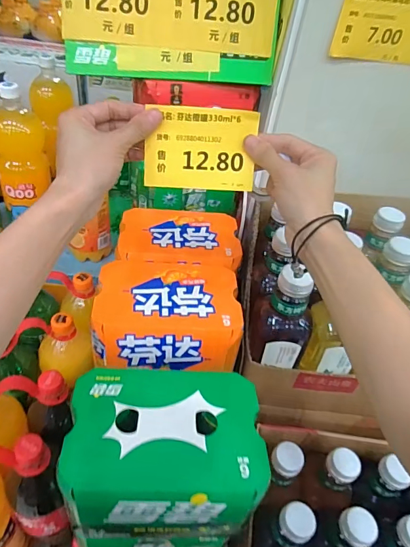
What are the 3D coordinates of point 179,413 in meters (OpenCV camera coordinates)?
(-0.025, 0.137, 0.372)

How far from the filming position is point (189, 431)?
36.1 centimetres

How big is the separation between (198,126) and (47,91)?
55.7 centimetres

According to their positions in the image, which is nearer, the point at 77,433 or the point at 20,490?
the point at 77,433

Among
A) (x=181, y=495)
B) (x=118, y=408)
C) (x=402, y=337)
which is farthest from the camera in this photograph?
(x=118, y=408)

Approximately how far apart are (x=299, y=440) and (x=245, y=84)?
0.538m

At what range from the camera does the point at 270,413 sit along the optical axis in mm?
616

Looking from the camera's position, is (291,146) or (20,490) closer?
(291,146)

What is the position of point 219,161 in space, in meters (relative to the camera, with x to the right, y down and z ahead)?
(0.014, -0.107, 0.373)

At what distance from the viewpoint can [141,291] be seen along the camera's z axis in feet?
1.606

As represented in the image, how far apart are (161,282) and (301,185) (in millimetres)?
244

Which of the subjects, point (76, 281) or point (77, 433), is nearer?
point (77, 433)

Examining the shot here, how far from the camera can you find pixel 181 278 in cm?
52.1

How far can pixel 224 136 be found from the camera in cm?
36.4

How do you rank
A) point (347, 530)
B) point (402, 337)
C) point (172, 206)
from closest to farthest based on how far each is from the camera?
point (402, 337) < point (347, 530) < point (172, 206)

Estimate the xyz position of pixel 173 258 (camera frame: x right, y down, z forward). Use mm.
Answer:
(-47, -22, 562)

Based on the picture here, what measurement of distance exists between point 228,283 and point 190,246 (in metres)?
0.093

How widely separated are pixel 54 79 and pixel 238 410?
73.7 cm

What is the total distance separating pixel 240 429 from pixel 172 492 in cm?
8.3

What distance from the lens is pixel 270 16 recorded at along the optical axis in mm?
556

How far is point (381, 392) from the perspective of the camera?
0.940ft

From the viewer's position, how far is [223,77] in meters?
0.575

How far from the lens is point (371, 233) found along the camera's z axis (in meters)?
0.597
